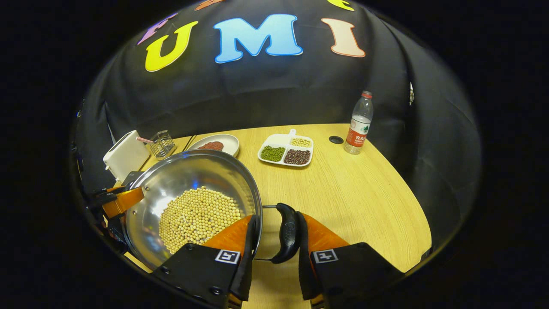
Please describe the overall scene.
A fisheye view shows a gripper with black and orange fingers at a light wooden table, beside a metal pan filled with pale, round beans or similar pieces. Farther back are a divided white dish holding green, dark and pale contents, a round plate, a glass container, a white object and a clear bottle with a red label. A black curtain or cloth decorated with large colorful letters hangs behind the table.

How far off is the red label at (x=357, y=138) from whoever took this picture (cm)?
37 centimetres.

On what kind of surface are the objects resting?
A light wooden tabletop.

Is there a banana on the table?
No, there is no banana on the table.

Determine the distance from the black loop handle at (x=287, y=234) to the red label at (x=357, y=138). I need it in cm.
39 centimetres.

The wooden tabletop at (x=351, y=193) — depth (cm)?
29 centimetres.

